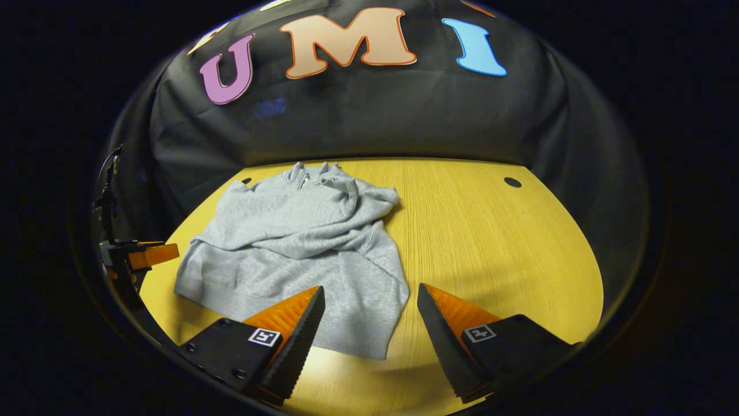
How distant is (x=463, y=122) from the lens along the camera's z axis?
40.8cm

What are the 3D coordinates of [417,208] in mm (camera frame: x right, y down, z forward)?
(87, -10, 337)

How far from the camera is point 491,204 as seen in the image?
32.1cm

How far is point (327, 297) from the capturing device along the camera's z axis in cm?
20.1

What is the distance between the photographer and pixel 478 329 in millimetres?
63

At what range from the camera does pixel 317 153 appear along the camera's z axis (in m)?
0.544

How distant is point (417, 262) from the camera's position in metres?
0.241

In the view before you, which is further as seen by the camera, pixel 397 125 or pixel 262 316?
pixel 397 125

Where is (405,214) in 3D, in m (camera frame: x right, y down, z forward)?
(0.063, 0.002, 0.329)

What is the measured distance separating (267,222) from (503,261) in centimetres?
39.6

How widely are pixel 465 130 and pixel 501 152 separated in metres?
0.149

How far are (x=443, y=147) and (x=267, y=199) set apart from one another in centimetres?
47.5

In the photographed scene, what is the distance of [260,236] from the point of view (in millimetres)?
270

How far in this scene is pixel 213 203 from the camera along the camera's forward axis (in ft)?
1.588

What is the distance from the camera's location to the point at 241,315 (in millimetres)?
166

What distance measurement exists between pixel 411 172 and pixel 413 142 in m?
0.111

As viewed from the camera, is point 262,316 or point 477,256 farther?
point 477,256

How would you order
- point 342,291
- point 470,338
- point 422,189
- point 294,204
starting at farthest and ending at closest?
point 422,189 > point 294,204 > point 342,291 > point 470,338

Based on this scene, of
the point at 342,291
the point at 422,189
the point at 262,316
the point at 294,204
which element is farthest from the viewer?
the point at 422,189

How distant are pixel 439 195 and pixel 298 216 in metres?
0.279

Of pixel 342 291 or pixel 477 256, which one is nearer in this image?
pixel 342 291

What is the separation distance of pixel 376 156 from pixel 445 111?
0.262 metres

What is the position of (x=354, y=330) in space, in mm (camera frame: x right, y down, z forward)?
(-16, 143, 162)
